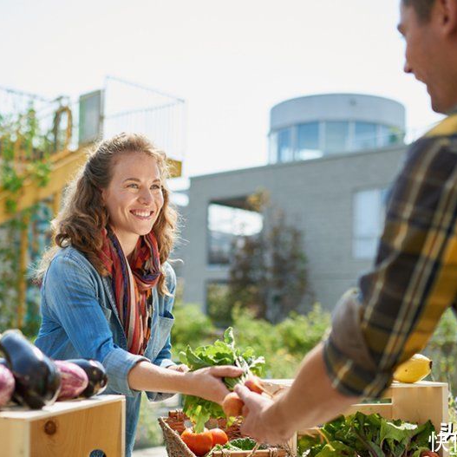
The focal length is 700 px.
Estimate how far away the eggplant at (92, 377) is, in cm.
208.4
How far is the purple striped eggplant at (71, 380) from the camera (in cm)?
199.2
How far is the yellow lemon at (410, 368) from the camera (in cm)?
288.5
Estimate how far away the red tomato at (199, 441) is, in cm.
280.7
